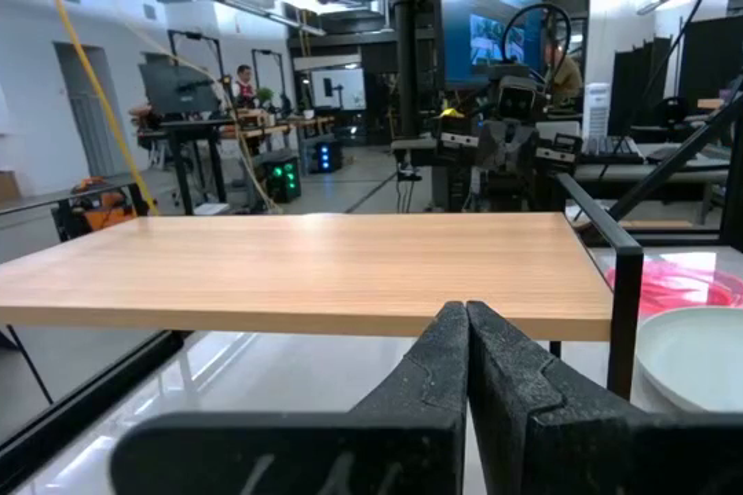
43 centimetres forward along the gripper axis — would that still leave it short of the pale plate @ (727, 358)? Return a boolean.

False

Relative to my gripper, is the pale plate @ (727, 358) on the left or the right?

Right

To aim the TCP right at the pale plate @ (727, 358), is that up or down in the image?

Down

